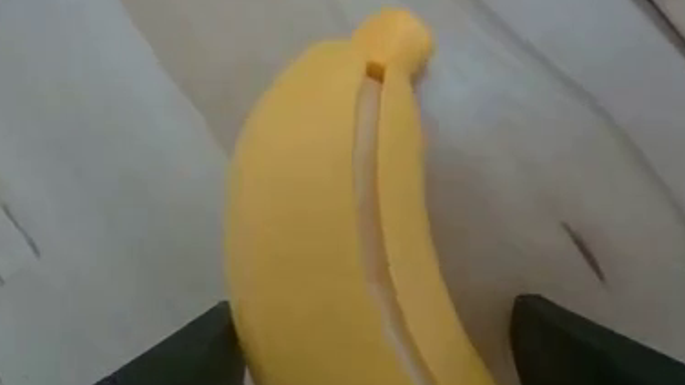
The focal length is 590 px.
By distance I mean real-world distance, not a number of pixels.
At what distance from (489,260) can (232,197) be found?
48 millimetres

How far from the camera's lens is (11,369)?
0.118 metres

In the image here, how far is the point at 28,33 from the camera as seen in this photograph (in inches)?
4.63

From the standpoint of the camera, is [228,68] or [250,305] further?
[228,68]

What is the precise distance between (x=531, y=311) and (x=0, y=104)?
110 millimetres

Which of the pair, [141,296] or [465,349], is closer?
[465,349]

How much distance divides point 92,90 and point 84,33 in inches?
0.44

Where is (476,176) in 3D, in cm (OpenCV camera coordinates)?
(2.4, -0.3, 10.9)

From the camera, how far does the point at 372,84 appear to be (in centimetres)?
9.4

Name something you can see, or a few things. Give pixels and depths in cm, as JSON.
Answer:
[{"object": "yellow banana", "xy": [341, 289], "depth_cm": 8.5}]

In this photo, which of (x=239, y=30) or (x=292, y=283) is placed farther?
(x=239, y=30)

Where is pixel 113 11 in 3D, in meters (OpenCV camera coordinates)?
(-0.045, -0.035, 0.116)

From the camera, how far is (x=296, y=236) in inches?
3.46

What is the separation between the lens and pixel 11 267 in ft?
0.386

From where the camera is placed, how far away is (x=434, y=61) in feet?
0.359

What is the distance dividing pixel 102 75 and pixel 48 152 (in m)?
0.019

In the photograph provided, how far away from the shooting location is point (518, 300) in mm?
106

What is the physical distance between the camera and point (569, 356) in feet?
0.285
